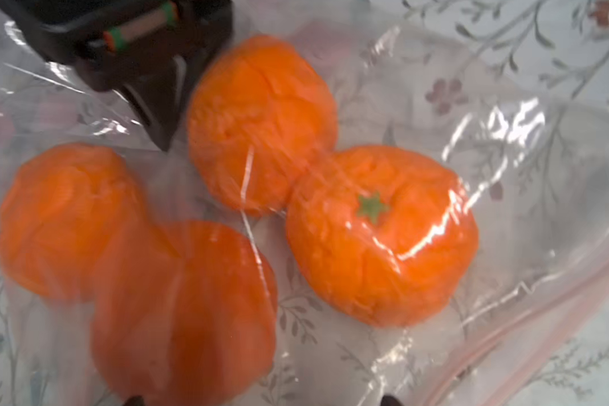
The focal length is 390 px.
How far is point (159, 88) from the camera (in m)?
0.164
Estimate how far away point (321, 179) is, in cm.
14.0
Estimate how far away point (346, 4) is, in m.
0.230
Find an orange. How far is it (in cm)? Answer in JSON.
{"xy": [381, 232], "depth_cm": 12.5}
